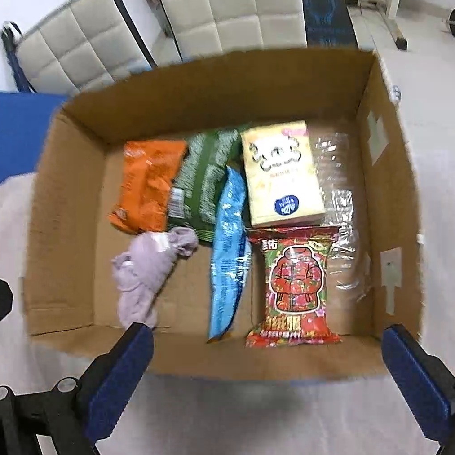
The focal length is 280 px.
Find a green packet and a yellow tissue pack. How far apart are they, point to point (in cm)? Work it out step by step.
Green packet: at (204, 179), depth ≈ 25.0 cm
Yellow tissue pack: at (281, 170), depth ≈ 23.2 cm
Gap across the image ≈ 7.1 cm
Depth gap = 25.0 - 23.2 = 1.8 cm
Total distance = √(gap across the image² + depth gap²) = √(7.1² + 1.8²) = 7.3 cm
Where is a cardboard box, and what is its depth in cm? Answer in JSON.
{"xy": [61, 229], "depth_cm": 24.2}
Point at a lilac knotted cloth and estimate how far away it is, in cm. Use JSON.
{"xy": [152, 265], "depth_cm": 24.7}
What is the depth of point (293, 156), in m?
0.233
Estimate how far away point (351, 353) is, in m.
0.195
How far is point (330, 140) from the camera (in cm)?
28.3
